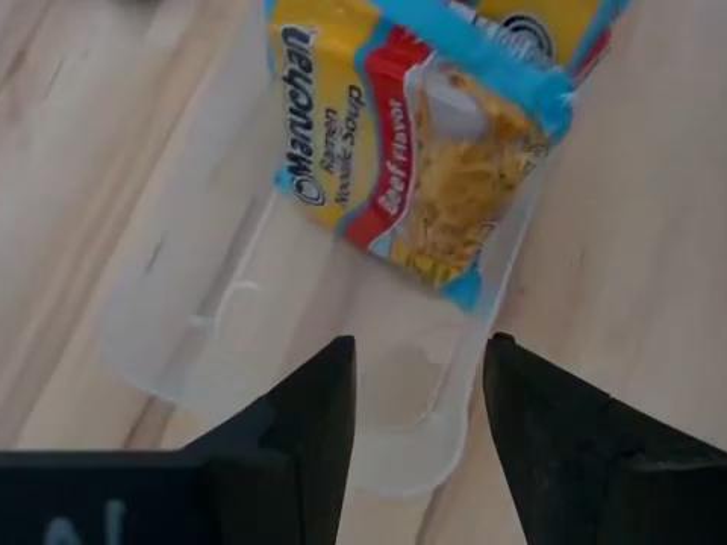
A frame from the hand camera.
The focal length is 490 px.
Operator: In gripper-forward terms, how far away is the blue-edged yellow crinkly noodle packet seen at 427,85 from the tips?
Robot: 66 mm.
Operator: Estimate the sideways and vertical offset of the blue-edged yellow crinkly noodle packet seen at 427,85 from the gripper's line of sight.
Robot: 4 mm right, 59 mm up.
